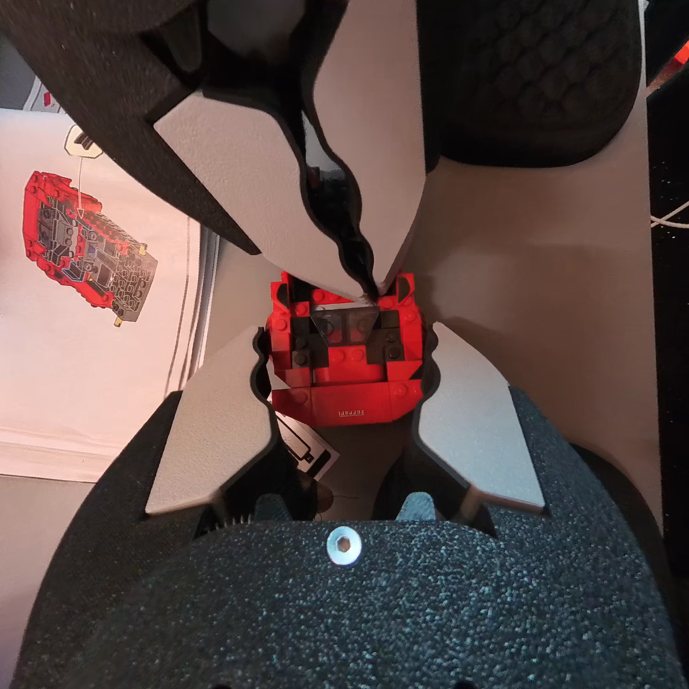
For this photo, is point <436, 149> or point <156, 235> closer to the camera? point <436, 149>
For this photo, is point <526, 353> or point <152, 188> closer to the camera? point <152, 188>
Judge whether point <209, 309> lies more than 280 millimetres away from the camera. nope
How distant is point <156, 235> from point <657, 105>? 303 millimetres
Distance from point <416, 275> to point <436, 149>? 79 millimetres
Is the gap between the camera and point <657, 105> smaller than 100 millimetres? nope
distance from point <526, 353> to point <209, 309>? 169 millimetres
